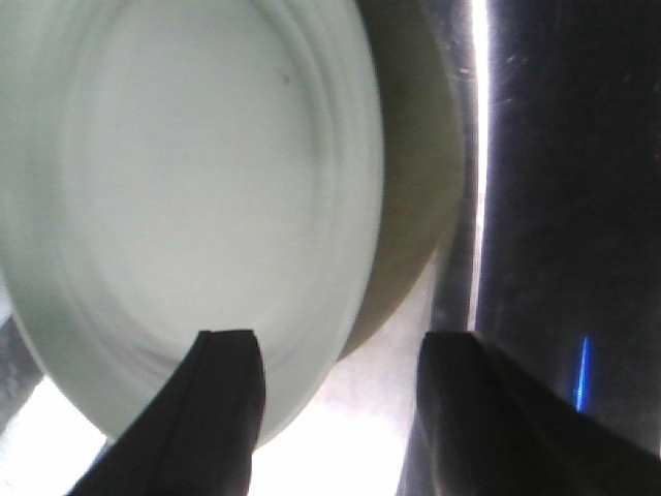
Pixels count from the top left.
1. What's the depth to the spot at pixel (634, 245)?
0.128m
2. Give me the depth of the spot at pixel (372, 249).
0.143m
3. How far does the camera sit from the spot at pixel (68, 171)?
0.240m
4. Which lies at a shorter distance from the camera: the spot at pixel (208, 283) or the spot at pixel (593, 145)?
the spot at pixel (593, 145)
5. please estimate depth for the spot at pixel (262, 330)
0.186m
